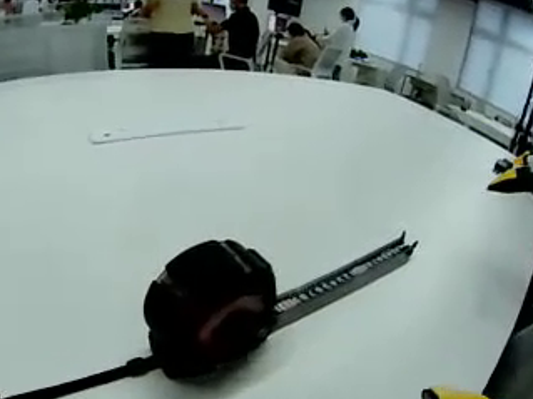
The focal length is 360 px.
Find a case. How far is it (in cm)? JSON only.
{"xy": [211, 306], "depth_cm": 19.5}
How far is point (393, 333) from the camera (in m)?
0.28
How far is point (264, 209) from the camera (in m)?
0.43
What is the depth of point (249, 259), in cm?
21.8
